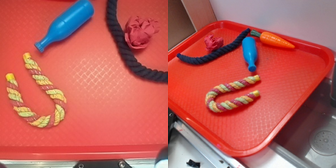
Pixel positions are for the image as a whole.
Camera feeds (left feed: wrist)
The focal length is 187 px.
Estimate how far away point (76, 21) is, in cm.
29.1
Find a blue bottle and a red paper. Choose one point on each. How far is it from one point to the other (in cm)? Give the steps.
Blue bottle: at (65, 23), depth ≈ 28.6 cm
Red paper: at (140, 31), depth ≈ 26.9 cm
Offset across the image ≈ 11.3 cm
Depth offset = 28.6 − 26.9 = 1.7 cm
Straight-line distance = √(offset across the image² + depth offset²) = √(11.3² + 1.7²) = 11.4 cm
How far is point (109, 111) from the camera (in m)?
0.294
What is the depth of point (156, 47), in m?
0.308
